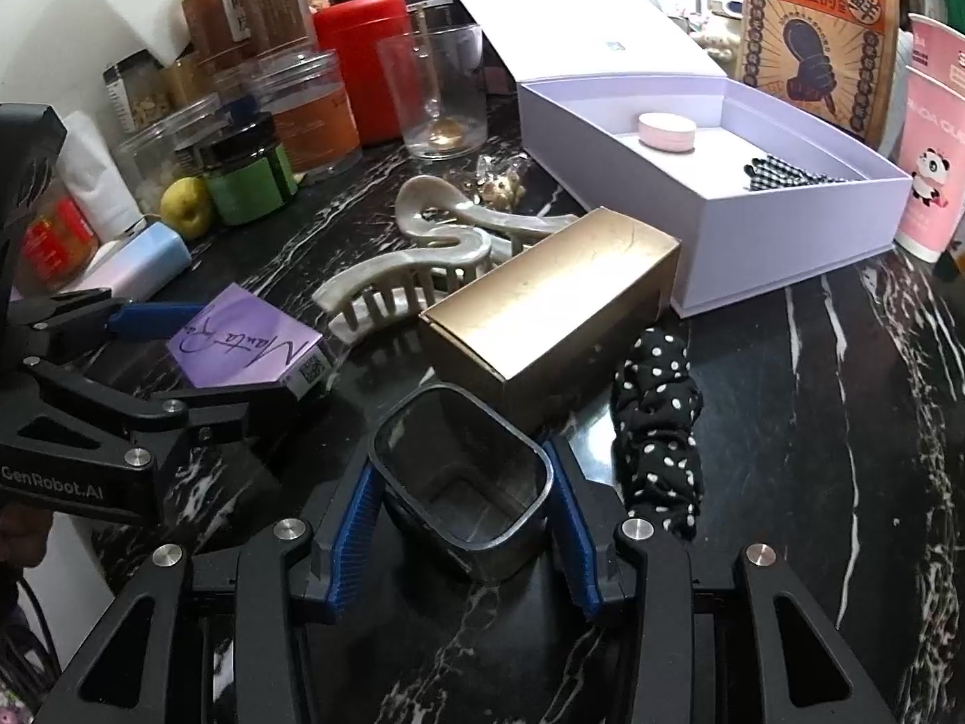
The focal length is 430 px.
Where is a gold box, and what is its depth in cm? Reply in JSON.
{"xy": [550, 303], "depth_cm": 13.9}
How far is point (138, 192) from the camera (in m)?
0.316
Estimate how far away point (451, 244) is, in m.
0.186
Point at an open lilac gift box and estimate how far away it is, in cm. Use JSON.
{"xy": [787, 248], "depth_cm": 16.2}
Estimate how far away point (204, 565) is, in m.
0.065
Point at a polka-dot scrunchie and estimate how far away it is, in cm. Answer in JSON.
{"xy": [658, 415], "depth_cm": 11.7}
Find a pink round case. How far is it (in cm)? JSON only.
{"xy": [666, 131], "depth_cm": 28.6}
